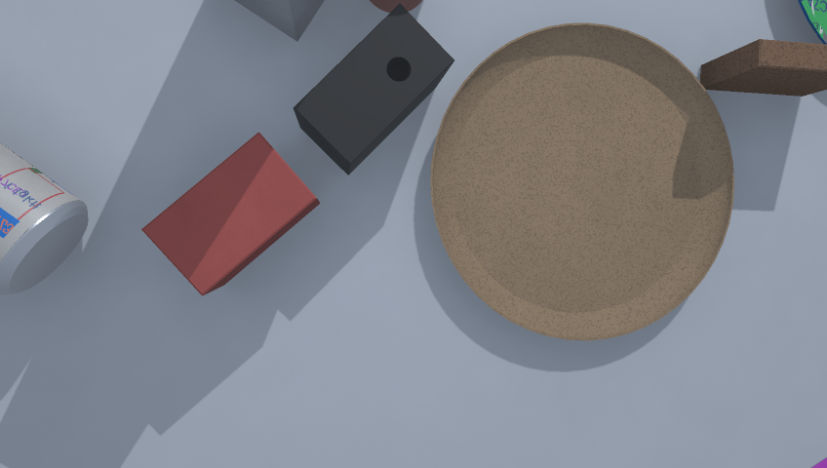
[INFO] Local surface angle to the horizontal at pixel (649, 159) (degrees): 0
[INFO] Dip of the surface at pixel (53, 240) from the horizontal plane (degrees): 90
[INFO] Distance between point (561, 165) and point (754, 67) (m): 0.103
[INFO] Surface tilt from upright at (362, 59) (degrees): 90
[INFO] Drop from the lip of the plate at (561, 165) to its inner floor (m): 0.010
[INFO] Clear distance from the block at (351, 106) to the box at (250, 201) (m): 0.018
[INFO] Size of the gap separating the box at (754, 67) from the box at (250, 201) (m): 0.222
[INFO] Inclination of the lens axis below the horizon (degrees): 83
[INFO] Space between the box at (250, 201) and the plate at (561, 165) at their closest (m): 0.057
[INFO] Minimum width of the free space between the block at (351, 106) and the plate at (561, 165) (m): 0.010
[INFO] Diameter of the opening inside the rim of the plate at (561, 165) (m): 0.167
